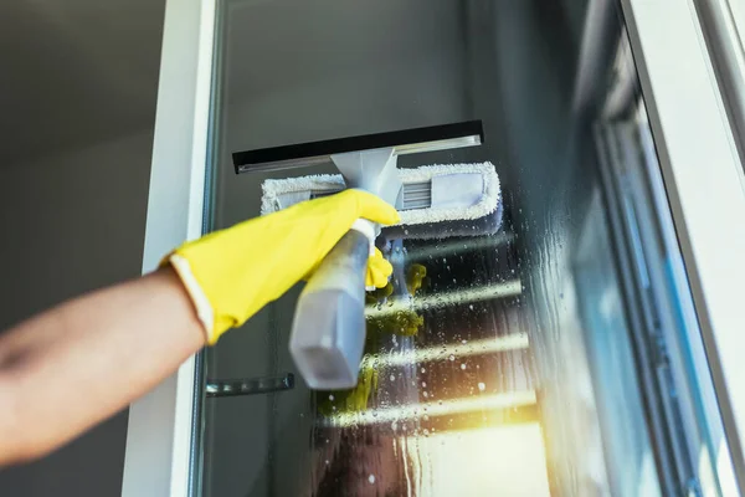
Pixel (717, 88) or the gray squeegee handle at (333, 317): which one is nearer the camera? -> gray squeegee handle at (333, 317)
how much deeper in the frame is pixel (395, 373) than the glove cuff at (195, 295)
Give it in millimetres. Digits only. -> 364
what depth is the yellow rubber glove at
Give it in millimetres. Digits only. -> 940
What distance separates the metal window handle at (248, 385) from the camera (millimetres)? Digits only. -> 1256
